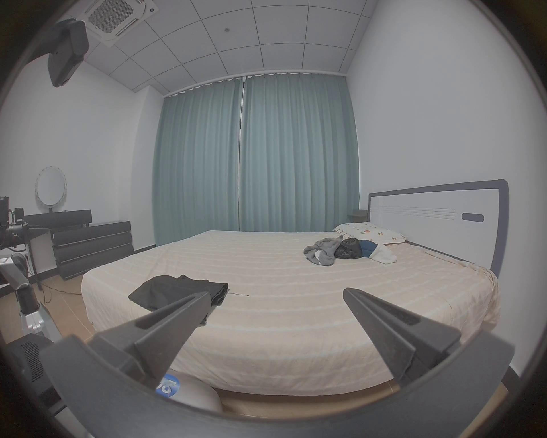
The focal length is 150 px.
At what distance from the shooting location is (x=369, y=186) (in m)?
1.628

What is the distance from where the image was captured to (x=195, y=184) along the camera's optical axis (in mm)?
2054

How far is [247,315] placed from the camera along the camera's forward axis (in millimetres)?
371

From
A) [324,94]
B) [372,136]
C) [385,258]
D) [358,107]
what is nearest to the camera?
[385,258]

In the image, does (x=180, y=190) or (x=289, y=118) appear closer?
(x=289, y=118)

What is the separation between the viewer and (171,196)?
210.7 centimetres

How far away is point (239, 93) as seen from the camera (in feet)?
6.143

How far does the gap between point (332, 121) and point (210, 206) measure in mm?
2188

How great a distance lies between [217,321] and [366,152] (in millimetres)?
2183

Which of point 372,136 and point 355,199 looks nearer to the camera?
point 372,136

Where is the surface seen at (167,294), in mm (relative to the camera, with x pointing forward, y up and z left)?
(401, -254, 359)

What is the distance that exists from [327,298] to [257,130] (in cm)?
215.9

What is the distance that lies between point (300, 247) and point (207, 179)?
5.627 feet

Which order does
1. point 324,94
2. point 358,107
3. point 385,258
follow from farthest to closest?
point 324,94, point 358,107, point 385,258

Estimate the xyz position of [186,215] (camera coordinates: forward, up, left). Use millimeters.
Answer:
(2114, 62, 1353)

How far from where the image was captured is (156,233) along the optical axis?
7.205 feet

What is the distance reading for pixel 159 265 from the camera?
0.642 m

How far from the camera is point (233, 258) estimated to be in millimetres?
826

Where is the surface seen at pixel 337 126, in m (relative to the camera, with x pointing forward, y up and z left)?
(1.819, 1.339, -0.928)

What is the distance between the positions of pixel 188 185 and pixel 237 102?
1493mm

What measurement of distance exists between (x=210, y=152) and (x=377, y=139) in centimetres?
221.1

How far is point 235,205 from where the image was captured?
2037 mm
